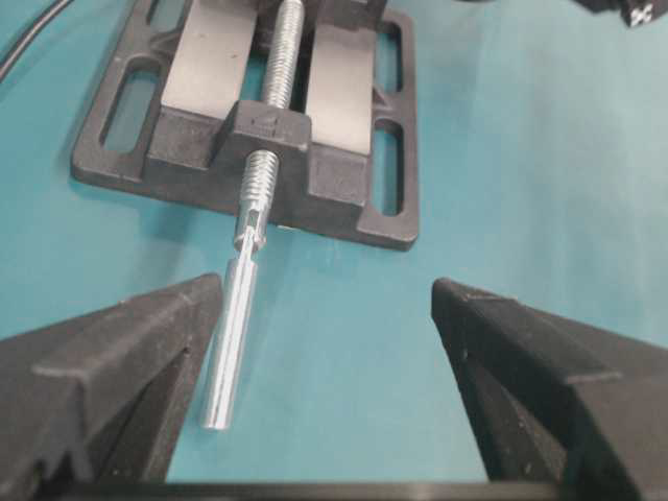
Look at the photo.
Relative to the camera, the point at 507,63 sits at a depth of 442 mm.
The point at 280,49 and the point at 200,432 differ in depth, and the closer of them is the point at 200,432.
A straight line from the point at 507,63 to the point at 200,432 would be 321 mm long.
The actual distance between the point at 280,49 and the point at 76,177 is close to 113 mm.
